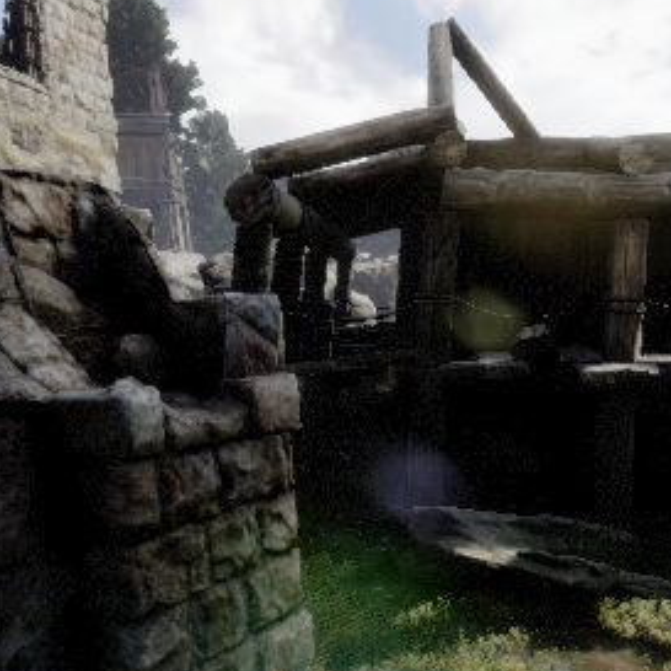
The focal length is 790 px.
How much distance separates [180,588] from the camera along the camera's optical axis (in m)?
3.54

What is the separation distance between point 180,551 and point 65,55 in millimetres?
16357

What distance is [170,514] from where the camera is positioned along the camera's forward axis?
3.53 meters

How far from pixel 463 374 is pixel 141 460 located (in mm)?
6235

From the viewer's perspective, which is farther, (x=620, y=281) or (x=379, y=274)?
(x=379, y=274)

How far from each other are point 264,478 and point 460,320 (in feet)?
25.2

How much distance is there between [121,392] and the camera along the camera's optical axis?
3.33 metres

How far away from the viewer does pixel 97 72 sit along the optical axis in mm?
18637

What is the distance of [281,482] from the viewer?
14.2 feet

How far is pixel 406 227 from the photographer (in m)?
15.9

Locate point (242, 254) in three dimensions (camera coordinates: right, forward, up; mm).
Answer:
(-1057, 9840, 939)

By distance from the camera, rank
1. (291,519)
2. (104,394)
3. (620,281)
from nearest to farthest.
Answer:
(104,394) → (291,519) → (620,281)

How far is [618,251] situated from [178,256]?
94.6 feet

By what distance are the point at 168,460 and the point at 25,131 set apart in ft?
47.9

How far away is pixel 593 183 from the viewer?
906 centimetres

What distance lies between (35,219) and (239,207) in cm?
515

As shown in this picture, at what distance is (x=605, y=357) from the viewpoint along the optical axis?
910 centimetres

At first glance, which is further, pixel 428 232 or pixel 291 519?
pixel 428 232

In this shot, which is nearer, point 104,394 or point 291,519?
point 104,394

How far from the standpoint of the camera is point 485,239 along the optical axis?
11467 millimetres

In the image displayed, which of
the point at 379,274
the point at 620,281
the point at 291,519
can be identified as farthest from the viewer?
the point at 379,274

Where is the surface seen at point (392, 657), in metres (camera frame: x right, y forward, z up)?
(0.51, 6.73, -2.84)

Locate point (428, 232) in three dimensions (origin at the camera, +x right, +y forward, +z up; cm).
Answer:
(115, 941, 120)
